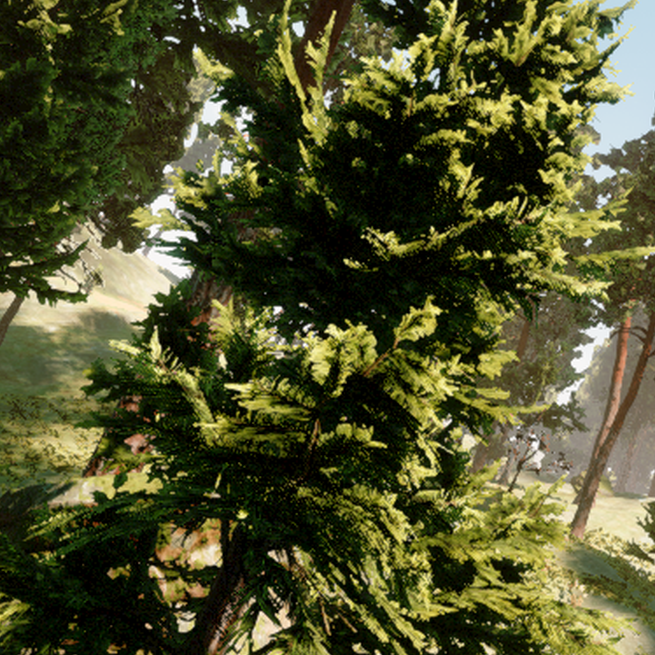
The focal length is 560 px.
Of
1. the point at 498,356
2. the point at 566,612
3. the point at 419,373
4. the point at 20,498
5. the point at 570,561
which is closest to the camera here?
the point at 419,373

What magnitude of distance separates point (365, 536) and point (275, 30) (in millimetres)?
6290

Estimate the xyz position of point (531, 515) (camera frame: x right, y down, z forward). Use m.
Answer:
(2.93, 2.67, 8.02)

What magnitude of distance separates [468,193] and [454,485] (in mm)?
5729

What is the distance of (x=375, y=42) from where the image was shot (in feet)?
147

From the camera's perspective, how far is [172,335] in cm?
875

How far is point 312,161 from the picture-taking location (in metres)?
5.26

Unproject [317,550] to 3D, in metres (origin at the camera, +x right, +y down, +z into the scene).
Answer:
(-0.07, 2.01, 5.17)

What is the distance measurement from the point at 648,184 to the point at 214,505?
112ft

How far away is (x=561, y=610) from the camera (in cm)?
702

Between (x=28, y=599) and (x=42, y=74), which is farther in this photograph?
(x=42, y=74)

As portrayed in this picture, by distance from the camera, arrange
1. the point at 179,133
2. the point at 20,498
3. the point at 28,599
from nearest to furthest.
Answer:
the point at 28,599 → the point at 20,498 → the point at 179,133

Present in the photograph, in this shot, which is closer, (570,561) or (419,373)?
(419,373)

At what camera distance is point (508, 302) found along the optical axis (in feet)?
16.8

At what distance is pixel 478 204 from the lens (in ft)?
18.0

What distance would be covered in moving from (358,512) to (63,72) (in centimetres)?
1550

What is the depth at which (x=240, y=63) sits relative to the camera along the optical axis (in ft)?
89.6

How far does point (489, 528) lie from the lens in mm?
6834

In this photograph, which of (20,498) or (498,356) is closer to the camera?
(498,356)

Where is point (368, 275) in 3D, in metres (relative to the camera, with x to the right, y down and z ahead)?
(0.42, -0.52, 5.54)

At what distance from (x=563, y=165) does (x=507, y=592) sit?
5.43m

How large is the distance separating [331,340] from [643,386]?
264 ft

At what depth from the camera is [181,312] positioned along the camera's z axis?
32.2 feet
